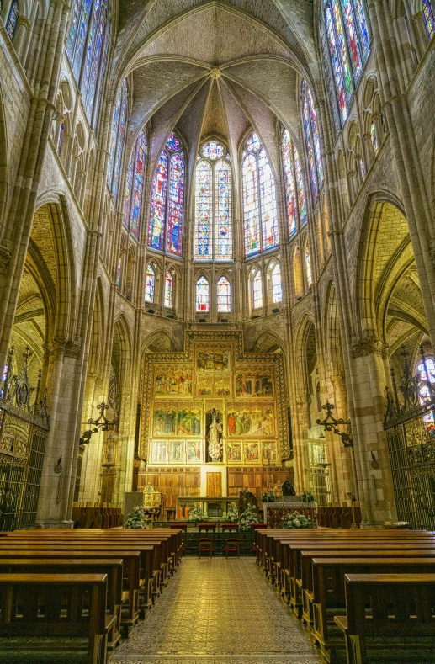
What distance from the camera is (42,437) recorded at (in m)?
14.9

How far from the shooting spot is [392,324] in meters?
26.6

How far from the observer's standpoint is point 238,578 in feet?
31.9

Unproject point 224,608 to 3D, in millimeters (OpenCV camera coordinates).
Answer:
(99, 4055, 6688)

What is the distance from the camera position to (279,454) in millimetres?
25906

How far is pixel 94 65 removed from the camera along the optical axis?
20406mm

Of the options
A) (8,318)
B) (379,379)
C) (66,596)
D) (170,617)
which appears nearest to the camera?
(66,596)

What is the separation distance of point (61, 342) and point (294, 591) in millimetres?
12428

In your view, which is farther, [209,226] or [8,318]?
[209,226]

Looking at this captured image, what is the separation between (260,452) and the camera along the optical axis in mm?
25953

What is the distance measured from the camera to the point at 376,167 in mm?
15070

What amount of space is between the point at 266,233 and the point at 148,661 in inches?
1143

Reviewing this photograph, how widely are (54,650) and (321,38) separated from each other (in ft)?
86.4

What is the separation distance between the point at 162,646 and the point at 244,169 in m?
33.2

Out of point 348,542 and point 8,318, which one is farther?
point 8,318

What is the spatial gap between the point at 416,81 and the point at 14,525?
55.4ft

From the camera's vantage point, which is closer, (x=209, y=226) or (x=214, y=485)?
(x=214, y=485)

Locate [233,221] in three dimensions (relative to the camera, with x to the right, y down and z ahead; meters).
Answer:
(1.16, -8.03, 33.16)

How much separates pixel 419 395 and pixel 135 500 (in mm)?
12272

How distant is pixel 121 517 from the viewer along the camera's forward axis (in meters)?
19.3

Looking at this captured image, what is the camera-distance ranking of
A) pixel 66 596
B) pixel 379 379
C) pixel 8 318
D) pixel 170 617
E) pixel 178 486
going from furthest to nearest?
1. pixel 178 486
2. pixel 379 379
3. pixel 8 318
4. pixel 170 617
5. pixel 66 596

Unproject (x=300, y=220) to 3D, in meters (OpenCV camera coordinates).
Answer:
(5.04, -6.78, 27.56)

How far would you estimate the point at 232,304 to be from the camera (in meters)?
31.2
